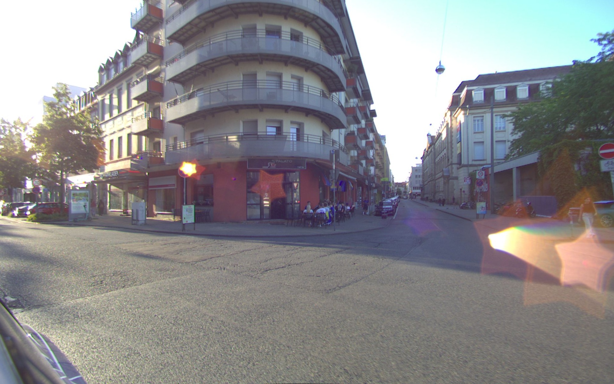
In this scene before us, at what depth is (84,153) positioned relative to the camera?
88.8ft

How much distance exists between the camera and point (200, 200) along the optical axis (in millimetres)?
22611

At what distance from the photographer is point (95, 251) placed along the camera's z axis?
31.8ft

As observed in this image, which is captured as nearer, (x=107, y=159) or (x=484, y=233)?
(x=484, y=233)

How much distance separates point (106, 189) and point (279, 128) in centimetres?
2373

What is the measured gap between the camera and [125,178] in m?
26.2

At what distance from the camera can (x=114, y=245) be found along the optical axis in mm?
11294

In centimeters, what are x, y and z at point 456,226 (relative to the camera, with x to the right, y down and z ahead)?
(944, 210, 1951)

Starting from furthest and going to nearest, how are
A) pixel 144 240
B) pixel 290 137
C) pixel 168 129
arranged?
pixel 168 129 > pixel 290 137 > pixel 144 240

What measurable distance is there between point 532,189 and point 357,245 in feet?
87.8

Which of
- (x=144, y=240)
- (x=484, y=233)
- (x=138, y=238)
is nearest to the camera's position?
(x=144, y=240)

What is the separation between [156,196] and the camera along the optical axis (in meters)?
26.0

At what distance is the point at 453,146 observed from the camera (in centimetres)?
6301

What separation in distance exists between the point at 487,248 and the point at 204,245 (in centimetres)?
938

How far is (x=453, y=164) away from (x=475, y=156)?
19.9 feet

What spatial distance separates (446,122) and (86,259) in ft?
234

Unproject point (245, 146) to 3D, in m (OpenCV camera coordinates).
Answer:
(-3.18, -2.43, 17.81)

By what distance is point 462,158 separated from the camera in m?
57.6

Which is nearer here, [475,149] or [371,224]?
[371,224]

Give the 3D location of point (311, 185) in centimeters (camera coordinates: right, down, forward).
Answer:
(59, -36, 2098)

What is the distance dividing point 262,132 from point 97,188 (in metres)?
26.1

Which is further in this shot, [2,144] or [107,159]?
[2,144]

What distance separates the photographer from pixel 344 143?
3195 cm
